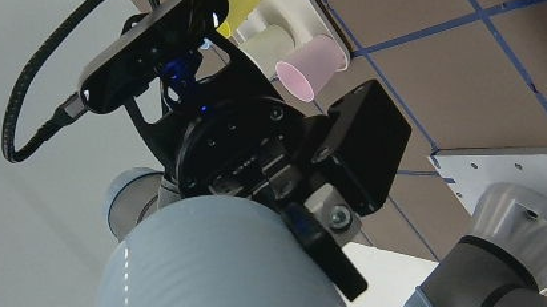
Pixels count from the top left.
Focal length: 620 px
Grasp planning: width of the cup at pixel (x=310, y=67), in cm? Format: JSON
=> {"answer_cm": 6.5}
Could you tell me how long the cup at pixel (x=310, y=67) is in the real world, in cm? Format: JSON
=> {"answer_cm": 10.3}
